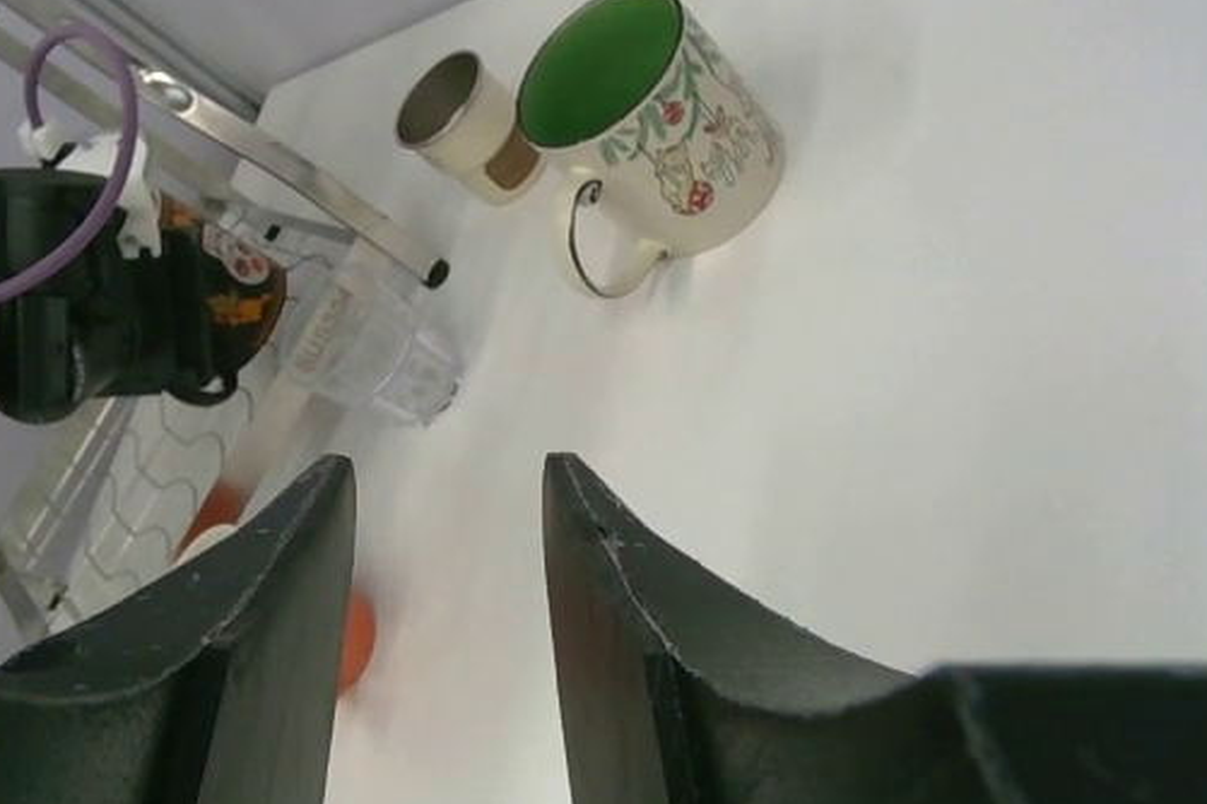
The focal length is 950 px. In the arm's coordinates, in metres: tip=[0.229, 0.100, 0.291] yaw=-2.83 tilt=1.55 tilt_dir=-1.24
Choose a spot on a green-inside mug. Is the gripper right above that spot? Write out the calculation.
Green-inside mug: at (680, 191)
Going straight down, the gripper lands at: (983, 794)
Error right in the image ≈ -0.040 m
Error up in the image ≈ 0.278 m
Image right, in the arm's axes = (cos(yaw), sin(yaw)) = (cos(-2.83), sin(-2.83)) = (-0.952, -0.307)
Image up, in the arm's axes = (-sin(yaw), cos(yaw)) = (0.307, -0.952)
Move = error right * image right + error up * image up = -0.040 * (-0.952, -0.307) + 0.278 * (0.307, -0.952) = (0.123, -0.252) m
New position = tip + move = (0.229, 0.100) + (0.123, -0.252) = (0.352, -0.152) m
Distance to move = sqrt(0.123^2 + (-0.252)^2) = 0.280 m
Lined up (within 0.02 m)? 0.280 >= 0.02, so no
